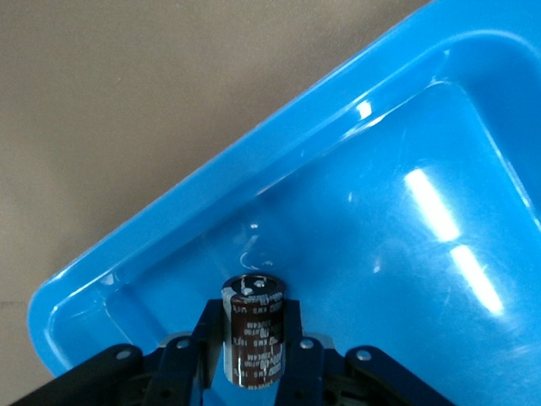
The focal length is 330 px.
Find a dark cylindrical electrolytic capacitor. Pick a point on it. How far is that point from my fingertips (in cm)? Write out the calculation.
Where the fingertips would meet: at (252, 330), depth ≈ 16.4 cm
Dark cylindrical electrolytic capacitor: at (251, 337), depth ≈ 14.6 cm
Forward = object depth − fingertip depth = 14.6 − 16.4 = -1.8 cm
Right of the fingertips ≈ 0.1 cm
Down from the fingertips ≈ -0.4 cm
Straight-line distance = √(forward² + right² + down²) = √((-1.8)² + 0.1² + (-0.4)²) = 1.8 cm
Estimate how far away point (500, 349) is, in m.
0.158
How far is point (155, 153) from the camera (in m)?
0.159
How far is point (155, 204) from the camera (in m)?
0.128
